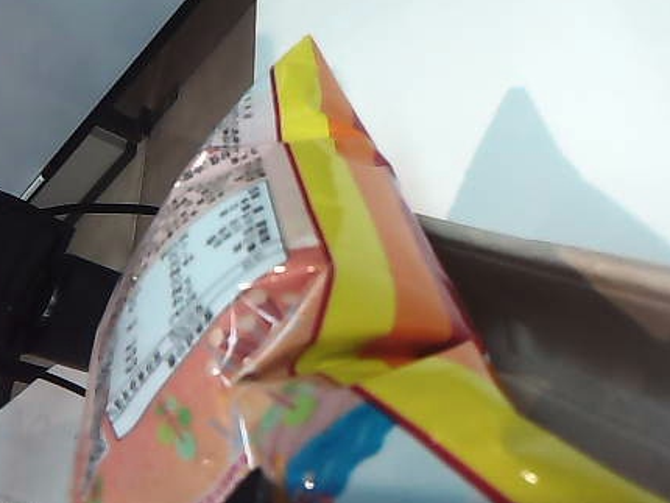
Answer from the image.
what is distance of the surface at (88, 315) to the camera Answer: 40.3 cm.
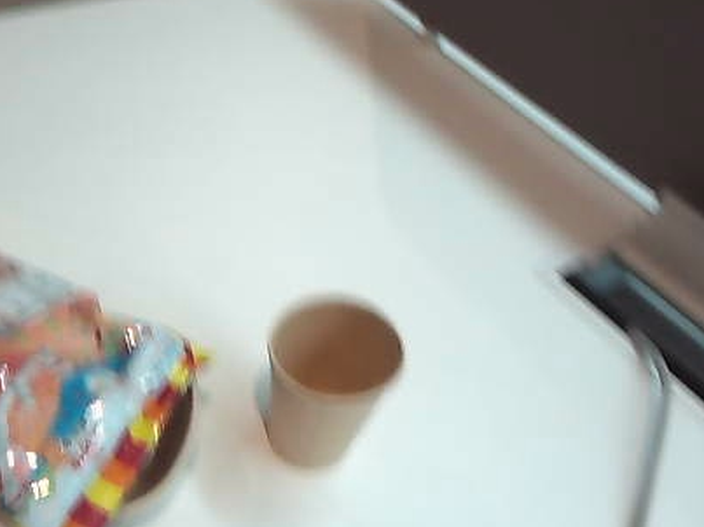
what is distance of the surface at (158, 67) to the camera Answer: 74.0 cm.
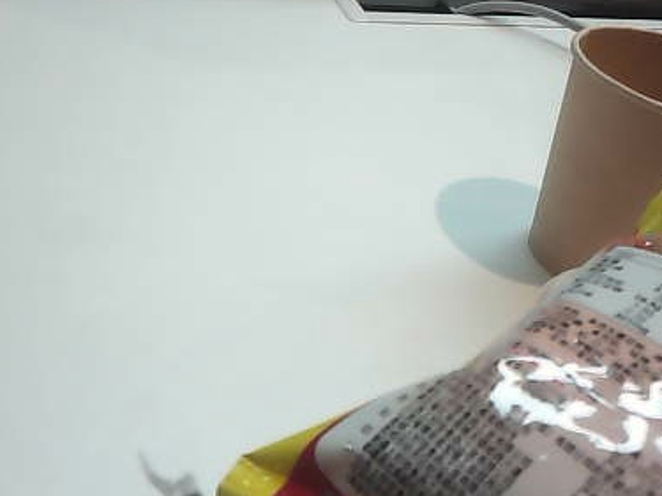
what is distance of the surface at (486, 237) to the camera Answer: 35.9 cm.
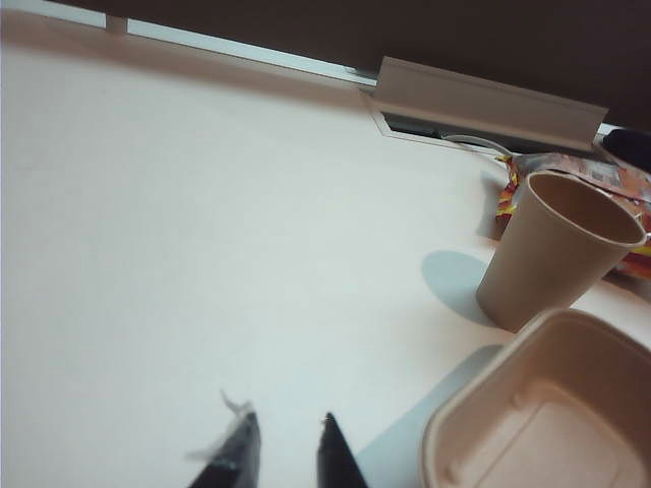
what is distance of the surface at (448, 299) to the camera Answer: 33.0 cm.
